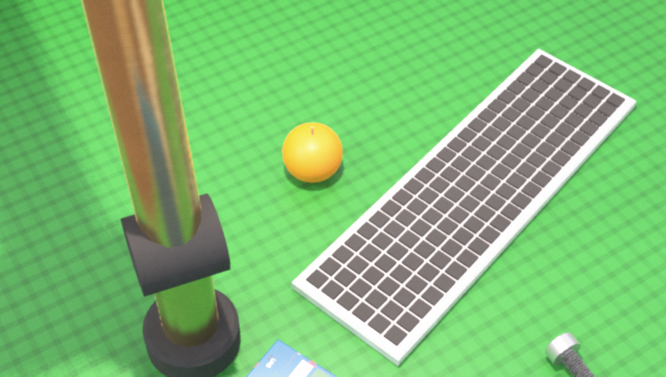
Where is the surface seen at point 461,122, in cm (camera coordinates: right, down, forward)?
(14.1, -7.2, 107.9)

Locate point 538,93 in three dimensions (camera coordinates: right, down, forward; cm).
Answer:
(23.0, -10.6, 110.4)

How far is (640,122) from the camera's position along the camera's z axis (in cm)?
110.1

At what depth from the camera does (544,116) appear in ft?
3.551

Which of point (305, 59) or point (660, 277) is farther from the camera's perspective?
point (305, 59)

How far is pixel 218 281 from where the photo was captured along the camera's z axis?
3.151 ft

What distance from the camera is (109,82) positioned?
661 millimetres

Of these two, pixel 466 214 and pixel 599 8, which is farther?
pixel 599 8

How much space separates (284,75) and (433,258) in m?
0.309

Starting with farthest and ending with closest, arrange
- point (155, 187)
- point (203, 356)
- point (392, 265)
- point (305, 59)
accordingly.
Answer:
point (305, 59) > point (392, 265) > point (203, 356) > point (155, 187)

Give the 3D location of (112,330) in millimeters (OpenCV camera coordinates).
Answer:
(-207, 133, 925)

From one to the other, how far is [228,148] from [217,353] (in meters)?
0.274

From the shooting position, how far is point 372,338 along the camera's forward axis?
0.907 metres

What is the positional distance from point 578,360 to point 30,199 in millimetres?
570

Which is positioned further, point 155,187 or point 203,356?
point 203,356

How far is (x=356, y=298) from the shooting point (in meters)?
0.930

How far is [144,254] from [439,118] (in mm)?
452

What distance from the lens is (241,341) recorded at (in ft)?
3.014

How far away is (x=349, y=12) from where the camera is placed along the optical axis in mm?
1213

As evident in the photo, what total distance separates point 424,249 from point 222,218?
8.23 inches

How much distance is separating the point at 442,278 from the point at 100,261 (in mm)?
337

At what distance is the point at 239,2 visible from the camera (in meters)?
1.222

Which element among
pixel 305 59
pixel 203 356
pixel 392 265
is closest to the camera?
pixel 203 356
